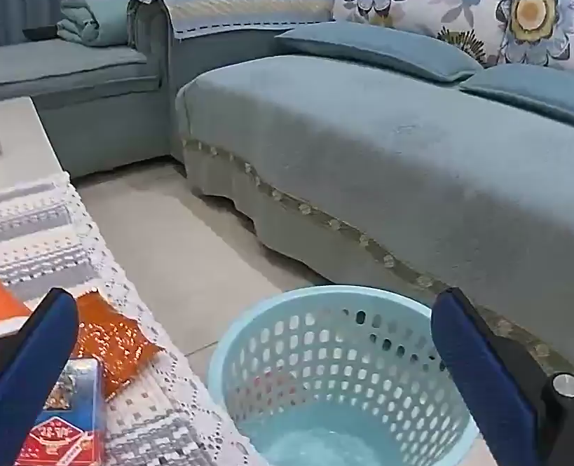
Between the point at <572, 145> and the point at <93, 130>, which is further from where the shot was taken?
The point at <93, 130>.
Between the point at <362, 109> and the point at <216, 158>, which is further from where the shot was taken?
The point at <216, 158>.
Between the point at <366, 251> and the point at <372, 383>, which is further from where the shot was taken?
The point at <366, 251>.
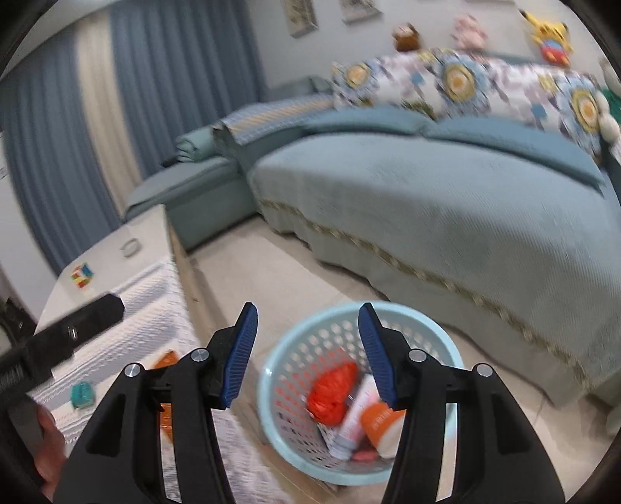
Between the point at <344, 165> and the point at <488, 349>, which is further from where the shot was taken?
The point at <344, 165>.
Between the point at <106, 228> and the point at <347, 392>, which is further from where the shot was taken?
The point at <106, 228>.
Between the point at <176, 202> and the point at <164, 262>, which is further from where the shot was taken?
The point at <176, 202>.
